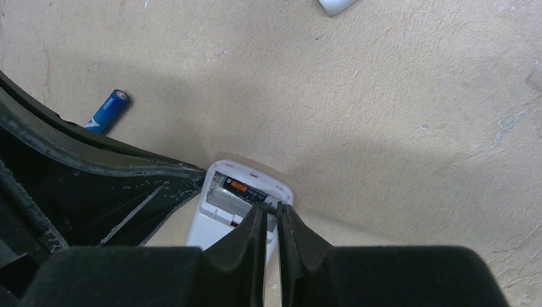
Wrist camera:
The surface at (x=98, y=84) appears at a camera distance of 18.4 centimeters.
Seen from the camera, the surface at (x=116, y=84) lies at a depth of 18.1 centimeters.
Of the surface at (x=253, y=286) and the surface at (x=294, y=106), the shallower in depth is the surface at (x=253, y=286).
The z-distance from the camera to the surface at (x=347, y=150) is 15.5 centimeters.
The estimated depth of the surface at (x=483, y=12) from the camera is 12.4 centimeters.
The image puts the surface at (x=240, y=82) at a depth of 16.0 centimeters.
